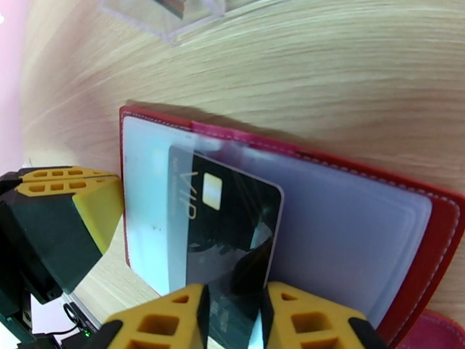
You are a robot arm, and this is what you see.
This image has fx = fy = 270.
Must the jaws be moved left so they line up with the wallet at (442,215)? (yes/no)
No.
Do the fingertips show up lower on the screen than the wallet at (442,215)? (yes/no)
Yes.
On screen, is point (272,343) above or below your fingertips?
Below.
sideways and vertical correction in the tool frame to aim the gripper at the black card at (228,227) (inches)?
0.1 in left, then 0.9 in up.
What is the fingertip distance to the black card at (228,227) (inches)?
About 1.0 in.
